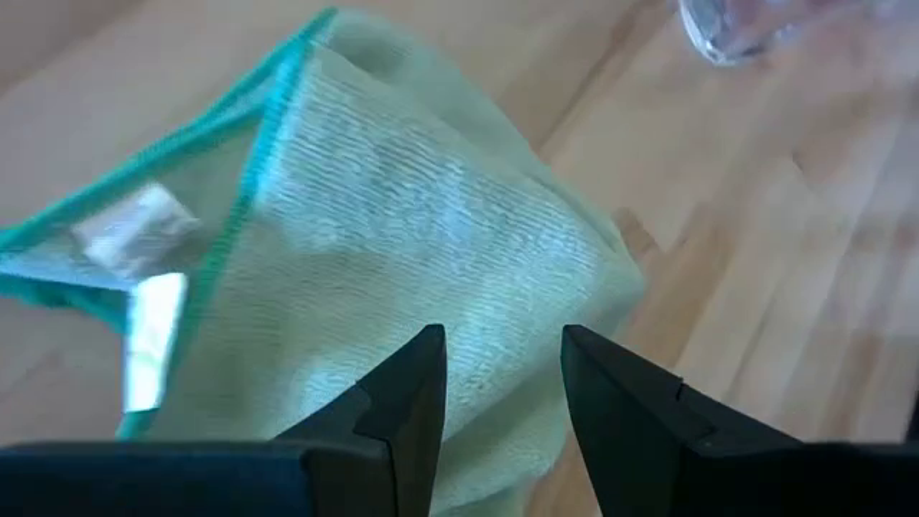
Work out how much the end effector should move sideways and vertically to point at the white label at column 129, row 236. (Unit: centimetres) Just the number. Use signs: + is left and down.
[10.3, -1.8]
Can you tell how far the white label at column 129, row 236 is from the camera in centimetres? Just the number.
12.8
